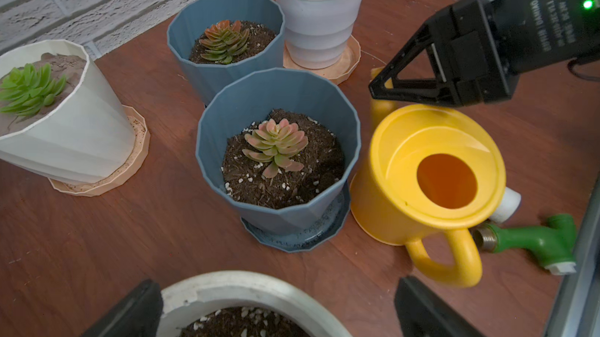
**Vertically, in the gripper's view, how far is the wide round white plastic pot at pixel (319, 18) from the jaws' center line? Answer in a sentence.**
I'd say 0.080 m up.

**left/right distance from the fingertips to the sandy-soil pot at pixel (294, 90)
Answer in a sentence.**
It's 0.015 m right.

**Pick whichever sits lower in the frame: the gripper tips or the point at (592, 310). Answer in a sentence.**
The point at (592, 310) is lower in the frame.

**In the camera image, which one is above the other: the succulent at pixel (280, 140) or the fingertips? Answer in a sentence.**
In the camera image, the succulent at pixel (280, 140) is above the fingertips.

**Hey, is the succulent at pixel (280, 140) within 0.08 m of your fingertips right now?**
Nope.

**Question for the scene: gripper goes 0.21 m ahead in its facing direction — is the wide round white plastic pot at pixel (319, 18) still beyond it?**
Yep.

